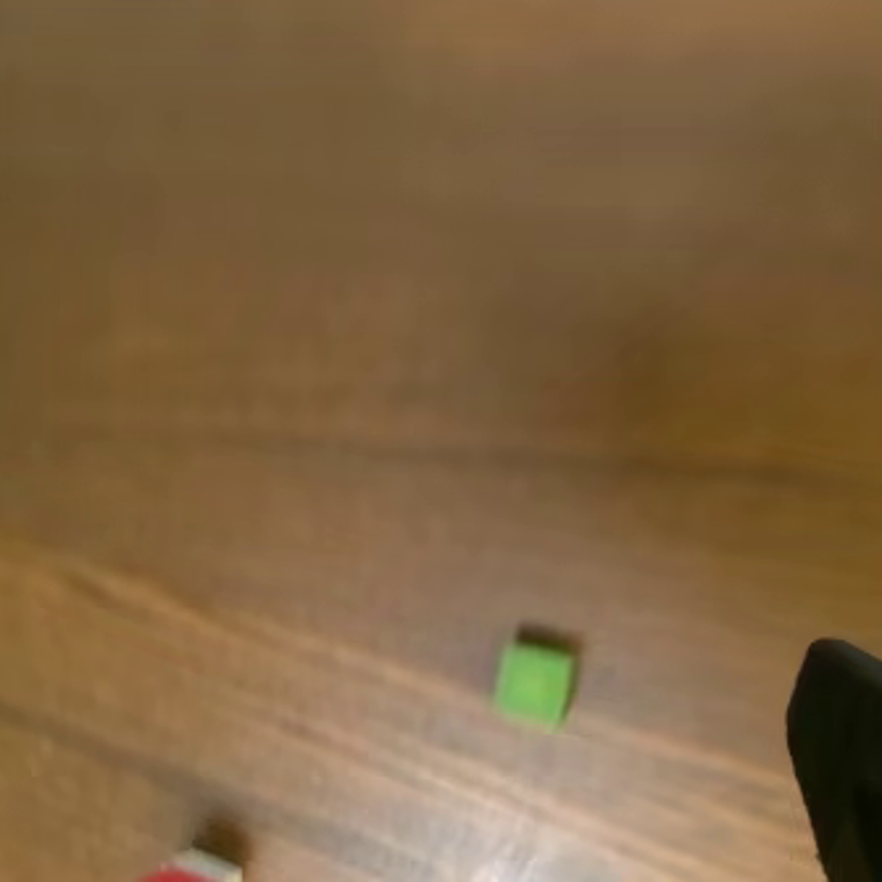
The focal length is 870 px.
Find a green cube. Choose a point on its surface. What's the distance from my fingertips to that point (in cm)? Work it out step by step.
Where the fingertips would meet: pixel (367, 682), depth ≈ 9.9 cm
Green cube: pixel (530, 677), depth ≈ 33.3 cm
Forward = object depth - fingertip depth = 33.3 - 9.9 = 23.4 cm
Right of the fingertips ≈ 6.4 cm
Down from the fingertips ≈ 7.0 cm
Distance = √(forward² + right² + down²) = √(23.4² + 6.4² + 7.0²) = 25.2 cm
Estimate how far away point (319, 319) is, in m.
0.424
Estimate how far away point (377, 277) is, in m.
0.422
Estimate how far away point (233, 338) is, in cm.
43.4
